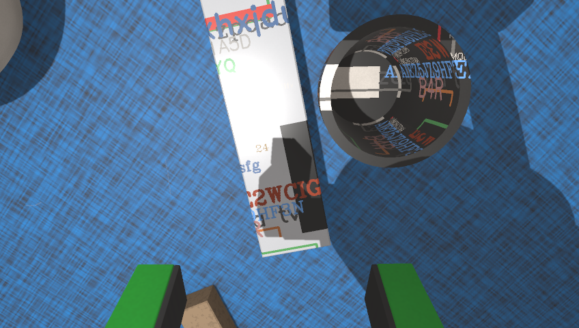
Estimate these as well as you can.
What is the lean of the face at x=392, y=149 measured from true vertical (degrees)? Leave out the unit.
2

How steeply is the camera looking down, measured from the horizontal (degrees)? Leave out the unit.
76

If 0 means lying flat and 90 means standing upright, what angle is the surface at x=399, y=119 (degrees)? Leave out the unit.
84

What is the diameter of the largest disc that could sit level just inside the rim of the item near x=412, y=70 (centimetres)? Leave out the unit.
5.4

